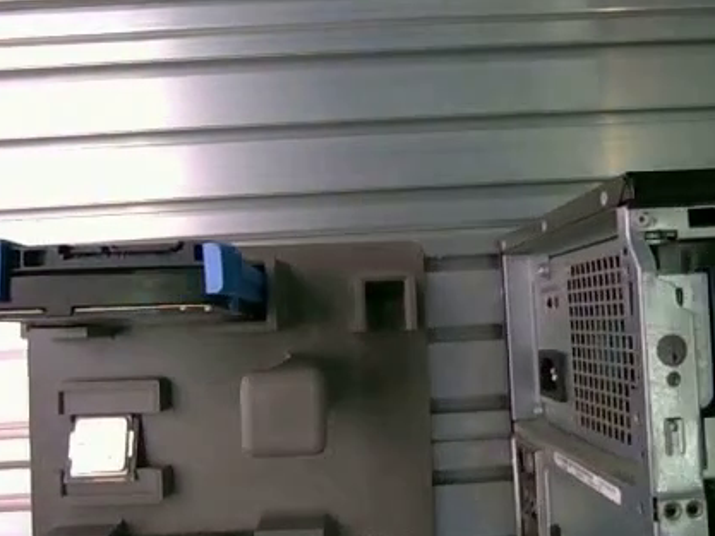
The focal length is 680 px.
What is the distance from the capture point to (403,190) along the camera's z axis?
38.4 centimetres

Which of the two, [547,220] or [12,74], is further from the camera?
[12,74]

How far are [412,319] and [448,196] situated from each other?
87mm

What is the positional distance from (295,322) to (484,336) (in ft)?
0.345

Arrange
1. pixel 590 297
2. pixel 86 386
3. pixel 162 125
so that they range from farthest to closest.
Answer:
pixel 162 125 > pixel 86 386 > pixel 590 297

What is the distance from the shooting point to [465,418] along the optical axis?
374mm

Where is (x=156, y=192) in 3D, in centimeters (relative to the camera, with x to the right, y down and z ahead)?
(-11.2, -4.2, 37.9)

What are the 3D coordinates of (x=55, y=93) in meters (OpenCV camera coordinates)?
(-0.170, -0.098, 0.383)

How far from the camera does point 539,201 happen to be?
0.386m

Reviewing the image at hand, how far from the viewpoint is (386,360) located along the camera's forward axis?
369 mm

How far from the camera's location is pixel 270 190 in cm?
38.1

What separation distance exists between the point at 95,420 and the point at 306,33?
9.56 inches

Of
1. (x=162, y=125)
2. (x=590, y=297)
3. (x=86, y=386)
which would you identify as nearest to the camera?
(x=590, y=297)

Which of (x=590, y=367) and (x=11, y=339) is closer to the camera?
(x=590, y=367)

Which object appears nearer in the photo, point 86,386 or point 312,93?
point 86,386

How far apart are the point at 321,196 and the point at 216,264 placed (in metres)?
0.175

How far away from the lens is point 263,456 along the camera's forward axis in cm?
22.9

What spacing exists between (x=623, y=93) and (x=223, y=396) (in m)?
0.283

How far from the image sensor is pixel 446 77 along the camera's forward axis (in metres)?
0.390

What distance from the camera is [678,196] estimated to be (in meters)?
0.215

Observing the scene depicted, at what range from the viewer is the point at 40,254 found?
223mm

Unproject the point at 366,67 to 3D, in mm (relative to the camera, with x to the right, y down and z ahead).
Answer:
(5, -113, 389)
